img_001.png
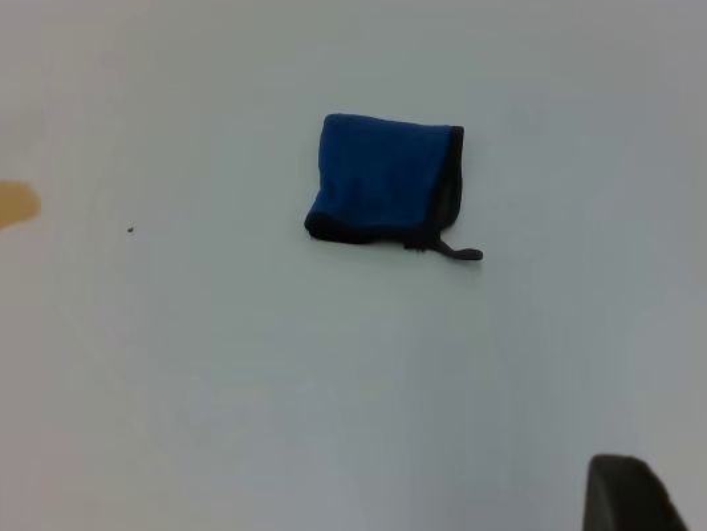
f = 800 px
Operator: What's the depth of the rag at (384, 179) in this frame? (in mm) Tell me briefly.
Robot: Looks like 591 millimetres.
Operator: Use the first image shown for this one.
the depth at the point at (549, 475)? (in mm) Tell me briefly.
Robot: Roughly 482 millimetres.
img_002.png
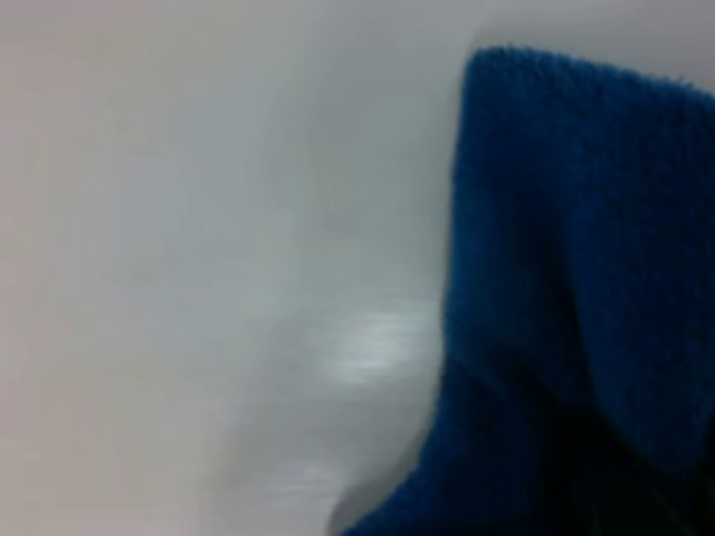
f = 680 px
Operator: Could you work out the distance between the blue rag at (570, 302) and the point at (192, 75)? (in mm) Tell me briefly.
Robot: Around 77 millimetres, point to point.
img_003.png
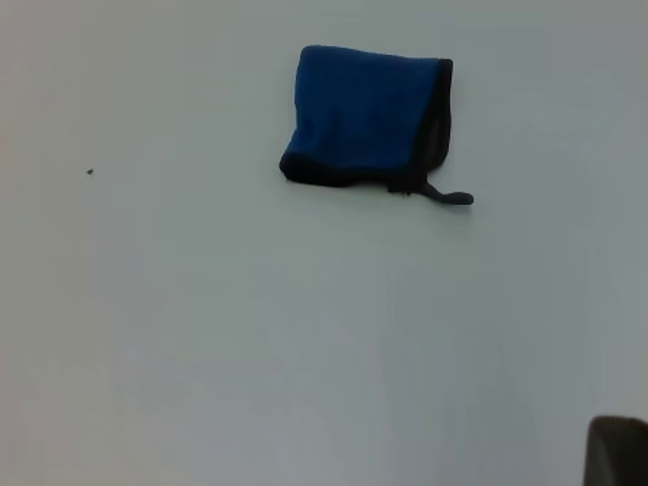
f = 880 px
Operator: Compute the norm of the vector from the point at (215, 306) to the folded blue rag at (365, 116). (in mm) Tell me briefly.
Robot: Roughly 164 millimetres.
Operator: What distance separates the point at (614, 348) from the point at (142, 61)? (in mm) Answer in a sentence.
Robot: It's about 377 millimetres.
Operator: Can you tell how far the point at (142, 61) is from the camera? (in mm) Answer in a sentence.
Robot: That's 636 millimetres.
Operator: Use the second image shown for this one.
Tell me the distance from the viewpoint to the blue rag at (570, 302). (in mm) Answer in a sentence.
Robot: Its depth is about 119 millimetres.
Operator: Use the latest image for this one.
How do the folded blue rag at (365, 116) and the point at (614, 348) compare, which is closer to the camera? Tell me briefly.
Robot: The point at (614, 348), I think.
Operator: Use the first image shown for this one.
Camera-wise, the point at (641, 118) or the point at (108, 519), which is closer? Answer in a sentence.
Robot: The point at (108, 519) is the nearer one.
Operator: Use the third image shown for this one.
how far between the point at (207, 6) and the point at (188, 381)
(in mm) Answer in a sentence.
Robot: My estimate is 298 millimetres.
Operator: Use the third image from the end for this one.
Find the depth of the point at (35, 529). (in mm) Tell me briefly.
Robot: 475 millimetres or so.
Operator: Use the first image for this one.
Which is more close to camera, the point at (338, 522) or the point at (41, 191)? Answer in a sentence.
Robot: The point at (338, 522) is closest.
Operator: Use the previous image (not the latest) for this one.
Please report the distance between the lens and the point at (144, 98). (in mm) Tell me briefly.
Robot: Approximately 121 millimetres.
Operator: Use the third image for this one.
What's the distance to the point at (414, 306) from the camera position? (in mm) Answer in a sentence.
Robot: The camera is 529 millimetres from the point at (414, 306).
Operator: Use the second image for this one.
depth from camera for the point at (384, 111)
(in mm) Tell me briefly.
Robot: Estimated at 119 millimetres.
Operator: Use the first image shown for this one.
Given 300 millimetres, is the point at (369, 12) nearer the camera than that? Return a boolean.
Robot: False
